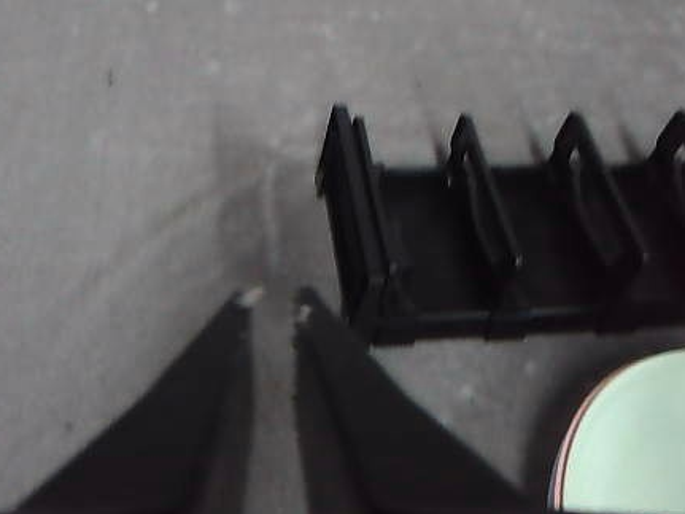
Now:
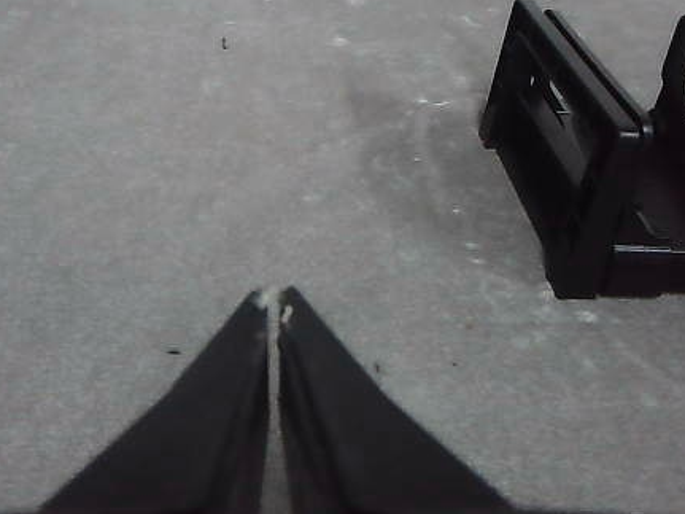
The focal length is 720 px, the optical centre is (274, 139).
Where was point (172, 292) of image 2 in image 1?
[68, 370]
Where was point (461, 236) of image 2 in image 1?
[284, 296]
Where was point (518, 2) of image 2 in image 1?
[335, 108]
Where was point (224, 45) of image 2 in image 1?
[111, 80]
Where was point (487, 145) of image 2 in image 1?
[318, 195]
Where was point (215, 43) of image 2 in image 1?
[102, 78]
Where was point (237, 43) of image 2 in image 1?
[122, 77]
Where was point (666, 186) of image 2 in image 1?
[443, 236]
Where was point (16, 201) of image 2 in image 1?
out of view
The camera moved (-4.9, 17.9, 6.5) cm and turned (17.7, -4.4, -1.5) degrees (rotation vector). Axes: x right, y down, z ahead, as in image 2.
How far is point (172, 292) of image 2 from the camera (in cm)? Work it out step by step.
Same point in image 1: (68, 370)
Lens distortion: small
Corrected for the turn = (68, 370) rotated by (-17.7, 4.4, 1.5) degrees = (88, 638)
Disparity in y = 638 - 292 = 346 px
Pixels from centre = 638 - 139 = 499 px
Depth = (focal length · move down - pixels from centre · move ahead) / disparity = (720 · 17.9 - 499 · 6.5) / 346 = (12888 - 3243.5) / 346 = 9644.5 / 346 = 27.9 cm
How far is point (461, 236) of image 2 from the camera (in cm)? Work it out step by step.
Same point in image 1: (284, 296)
Lens distortion: small
Corrected for the turn = (284, 296) rotated by (-17.7, 4.4, 1.5) degrees = (337, 557)
Disparity in y = 557 - 236 = 321 px
Pixels from centre = 557 - 139 = 418 px
Depth = (focal length · move down - pixels from centre · move ahead) / disparity = (720 · 17.9 - 418 · 6.5) / 321 = (12888 - 2717) / 321 = 10171 / 321 = 31.7 cm
